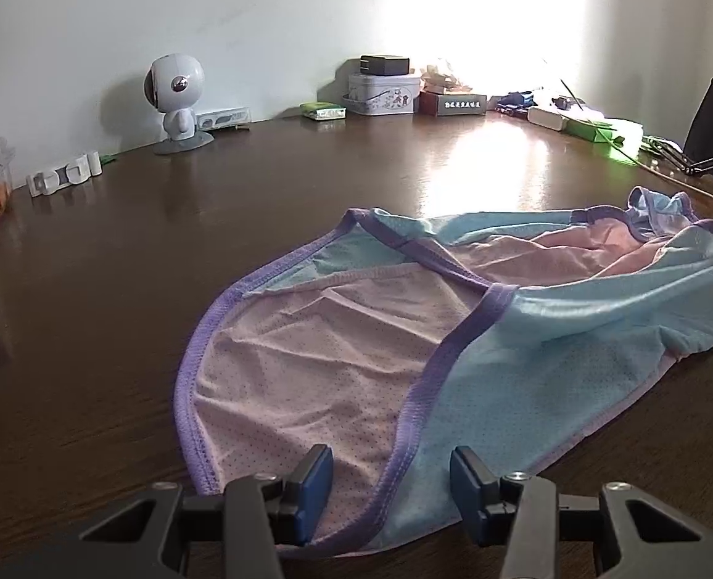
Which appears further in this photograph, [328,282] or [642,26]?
[642,26]

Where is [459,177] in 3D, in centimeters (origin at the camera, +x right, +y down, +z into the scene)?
(10.0, -11.3, 44.4)

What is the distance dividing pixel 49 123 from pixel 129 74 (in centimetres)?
13.9

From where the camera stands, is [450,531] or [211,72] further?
[211,72]

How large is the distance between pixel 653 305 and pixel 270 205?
0.994ft

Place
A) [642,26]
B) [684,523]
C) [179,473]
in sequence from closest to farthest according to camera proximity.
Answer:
[684,523]
[179,473]
[642,26]

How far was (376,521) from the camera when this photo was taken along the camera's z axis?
0.459 feet

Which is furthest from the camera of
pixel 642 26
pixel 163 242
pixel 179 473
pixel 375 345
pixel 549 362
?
pixel 642 26

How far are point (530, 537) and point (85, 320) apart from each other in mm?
279

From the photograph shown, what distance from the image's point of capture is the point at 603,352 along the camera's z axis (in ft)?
0.682

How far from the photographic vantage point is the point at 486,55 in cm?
80.2

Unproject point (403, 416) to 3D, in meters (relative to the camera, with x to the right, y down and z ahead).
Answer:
(0.018, 0.049, 0.174)

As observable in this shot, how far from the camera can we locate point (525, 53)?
0.832 m

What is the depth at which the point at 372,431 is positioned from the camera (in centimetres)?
17.9

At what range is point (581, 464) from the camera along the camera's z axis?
0.541 feet

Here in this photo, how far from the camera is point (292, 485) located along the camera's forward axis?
105 millimetres

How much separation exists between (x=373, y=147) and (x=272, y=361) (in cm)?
38.5

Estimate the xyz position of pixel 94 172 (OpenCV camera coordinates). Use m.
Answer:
(-0.341, -0.161, 0.520)

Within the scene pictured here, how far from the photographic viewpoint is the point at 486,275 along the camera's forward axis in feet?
0.898

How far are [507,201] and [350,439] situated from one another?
293 millimetres

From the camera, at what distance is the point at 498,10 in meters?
0.756

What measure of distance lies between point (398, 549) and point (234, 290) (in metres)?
0.170

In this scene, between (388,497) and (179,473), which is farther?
(179,473)
